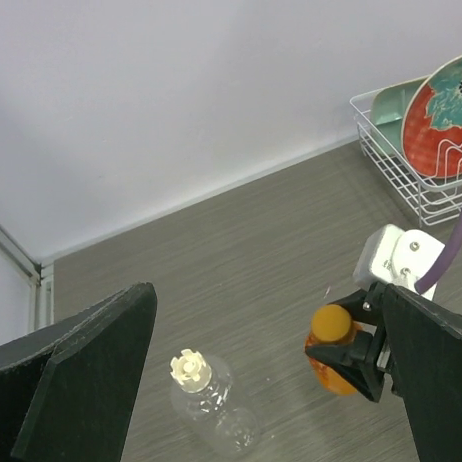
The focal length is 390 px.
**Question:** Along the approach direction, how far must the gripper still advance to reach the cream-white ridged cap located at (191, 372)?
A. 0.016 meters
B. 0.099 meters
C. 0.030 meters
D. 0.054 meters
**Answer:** D. 0.054 meters

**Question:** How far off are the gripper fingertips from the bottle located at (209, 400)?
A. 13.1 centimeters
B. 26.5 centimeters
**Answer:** B. 26.5 centimeters

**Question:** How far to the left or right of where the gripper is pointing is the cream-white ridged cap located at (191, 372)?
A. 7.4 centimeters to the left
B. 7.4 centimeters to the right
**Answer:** A. 7.4 centimeters to the left

